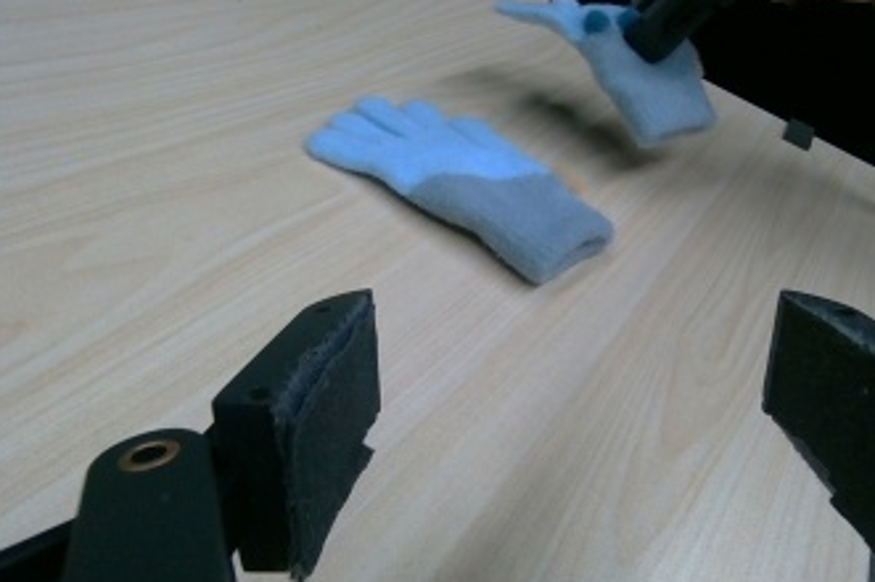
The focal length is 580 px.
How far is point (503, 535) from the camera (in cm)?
15.2
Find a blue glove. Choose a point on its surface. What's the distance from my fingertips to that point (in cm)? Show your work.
Where the fingertips would meet: at (572, 329), depth ≈ 11.4 cm
Blue glove: at (442, 160), depth ≈ 25.0 cm
Forward = object depth - fingertip depth = 25.0 - 11.4 = 13.6 cm
Right of the fingertips ≈ -4.5 cm
Down from the fingertips ≈ -6.5 cm
Total distance = √(forward² + right² + down²) = √(13.6² + (-4.5)² + (-6.5)²) = 15.7 cm
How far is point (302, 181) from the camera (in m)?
0.232
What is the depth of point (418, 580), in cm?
13.8
